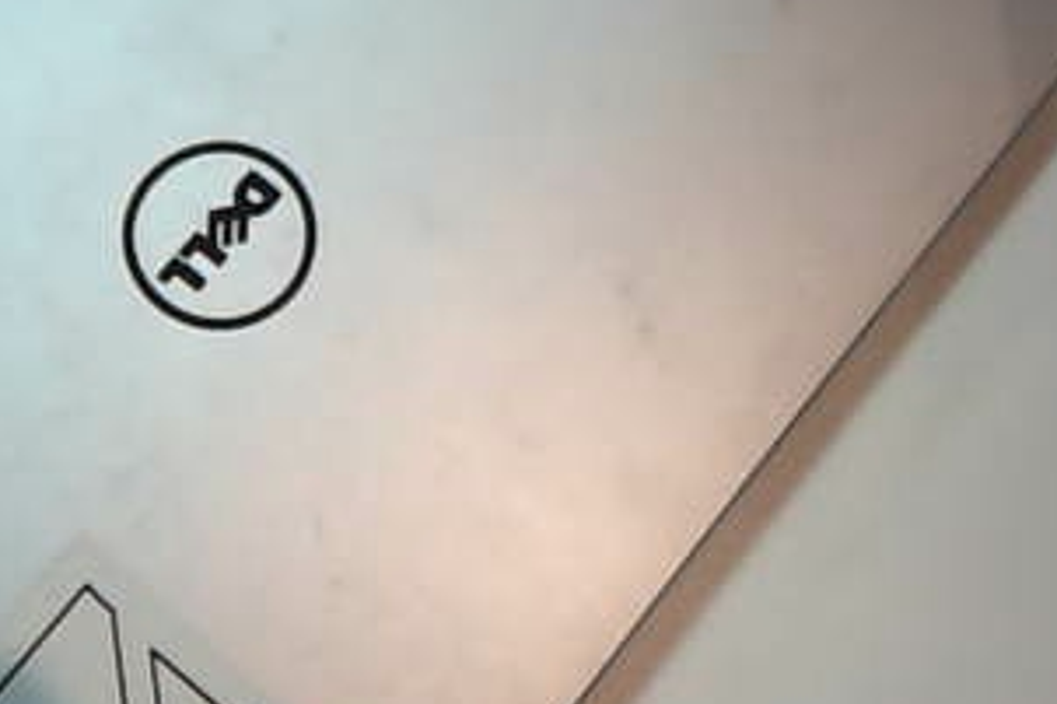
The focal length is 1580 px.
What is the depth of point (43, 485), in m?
0.316
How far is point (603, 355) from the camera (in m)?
0.322
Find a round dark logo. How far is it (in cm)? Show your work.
Position in the image: (222, 229)
Endpoints: (124, 234), (316, 234)
Size in pixels = 316 - 124 = 192 px
Real size ≈ 4.0 cm
Depth = focal length · real size / size in pixels = 1580 · 4.0 / 192 = 32.9 cm
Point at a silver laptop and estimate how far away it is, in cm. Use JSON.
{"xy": [152, 352], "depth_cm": 32.2}
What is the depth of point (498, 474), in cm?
31.6
